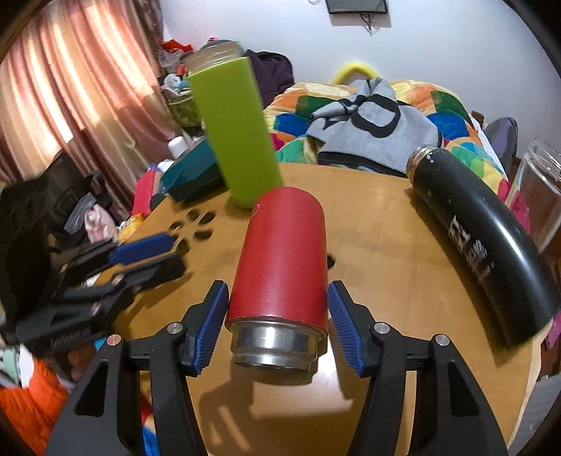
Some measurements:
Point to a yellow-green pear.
Not in view

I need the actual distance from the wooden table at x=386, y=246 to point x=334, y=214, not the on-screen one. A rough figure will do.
63 mm

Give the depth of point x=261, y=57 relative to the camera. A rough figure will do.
752 mm

